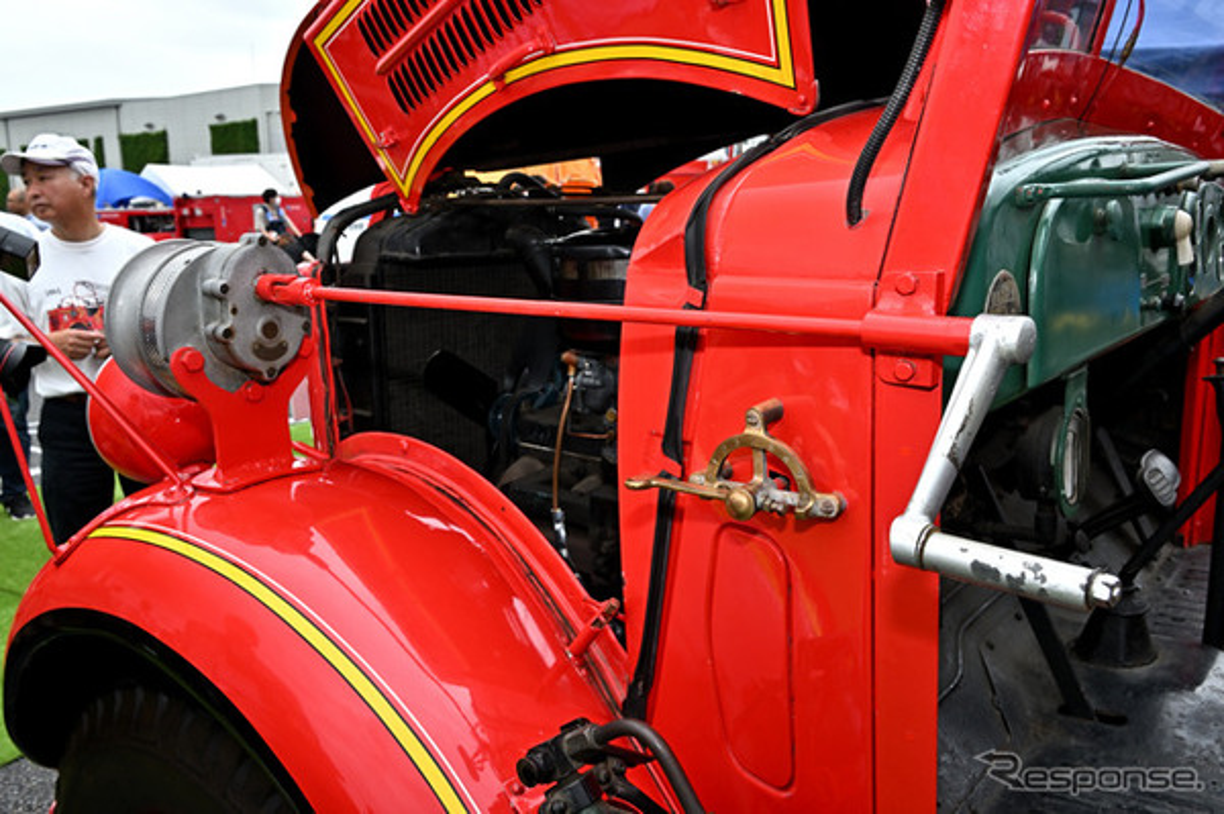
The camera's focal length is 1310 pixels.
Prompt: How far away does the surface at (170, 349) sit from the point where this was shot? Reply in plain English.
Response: From where the picture was taken, the surface at (170, 349) is about 229.8 centimeters away.

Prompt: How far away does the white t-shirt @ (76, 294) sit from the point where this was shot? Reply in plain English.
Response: From where the picture was taken, the white t-shirt @ (76, 294) is about 386.1 centimeters away.

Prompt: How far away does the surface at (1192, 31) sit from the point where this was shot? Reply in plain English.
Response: From where the picture was taken, the surface at (1192, 31) is about 251.1 centimeters away.

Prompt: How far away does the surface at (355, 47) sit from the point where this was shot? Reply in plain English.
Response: From where the picture was taken, the surface at (355, 47) is about 237.1 centimeters away.

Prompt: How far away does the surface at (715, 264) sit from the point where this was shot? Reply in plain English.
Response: From where the picture was taken, the surface at (715, 264) is about 193.0 centimeters away.

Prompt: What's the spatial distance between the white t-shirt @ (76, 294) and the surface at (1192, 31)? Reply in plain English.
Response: The white t-shirt @ (76, 294) and the surface at (1192, 31) sit about 303.0 centimeters from each other.

